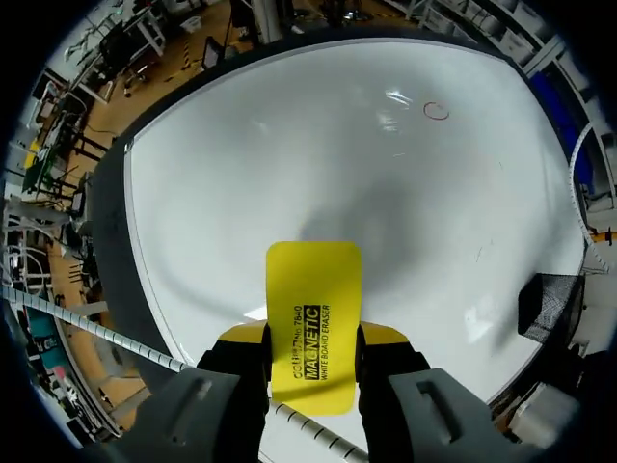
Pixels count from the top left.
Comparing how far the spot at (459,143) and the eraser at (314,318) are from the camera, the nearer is the eraser at (314,318).
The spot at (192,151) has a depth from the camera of 6.8 in.
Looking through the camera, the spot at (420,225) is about 6.4 in away.
